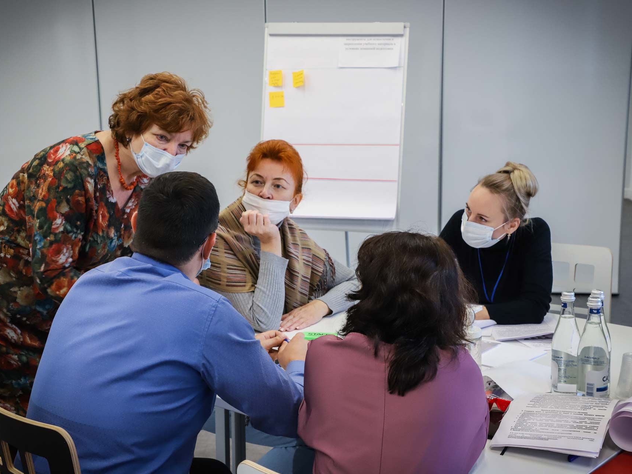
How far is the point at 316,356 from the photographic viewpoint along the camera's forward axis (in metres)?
1.18

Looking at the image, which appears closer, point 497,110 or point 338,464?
point 338,464

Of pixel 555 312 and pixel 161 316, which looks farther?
pixel 555 312

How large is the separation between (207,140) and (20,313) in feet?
8.83

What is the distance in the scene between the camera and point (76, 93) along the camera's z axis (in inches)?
176

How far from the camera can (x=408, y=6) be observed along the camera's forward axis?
4.03 metres

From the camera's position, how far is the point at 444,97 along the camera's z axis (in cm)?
412

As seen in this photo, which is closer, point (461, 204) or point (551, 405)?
point (551, 405)

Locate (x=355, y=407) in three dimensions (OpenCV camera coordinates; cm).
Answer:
(7, 31, 110)

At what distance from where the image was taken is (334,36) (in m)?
3.19

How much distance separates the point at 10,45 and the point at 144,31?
107cm

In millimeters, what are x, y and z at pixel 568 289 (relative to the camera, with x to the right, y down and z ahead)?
(1046, 219, 2490)

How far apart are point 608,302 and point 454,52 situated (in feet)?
7.48

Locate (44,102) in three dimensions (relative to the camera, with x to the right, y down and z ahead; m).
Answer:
(-2.08, -1.03, 4.52)

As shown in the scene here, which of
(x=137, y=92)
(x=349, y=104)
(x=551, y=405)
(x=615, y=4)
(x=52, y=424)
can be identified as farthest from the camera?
(x=615, y=4)

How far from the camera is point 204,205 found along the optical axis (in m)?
1.25

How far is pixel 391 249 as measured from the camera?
3.85 feet

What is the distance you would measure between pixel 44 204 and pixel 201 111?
0.58m

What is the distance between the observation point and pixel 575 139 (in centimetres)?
410

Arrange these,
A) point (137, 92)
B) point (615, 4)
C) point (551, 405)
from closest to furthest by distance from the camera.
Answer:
point (551, 405), point (137, 92), point (615, 4)

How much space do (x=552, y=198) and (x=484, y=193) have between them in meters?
2.25

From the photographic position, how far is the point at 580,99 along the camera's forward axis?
4057mm

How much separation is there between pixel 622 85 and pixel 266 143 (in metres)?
3.00
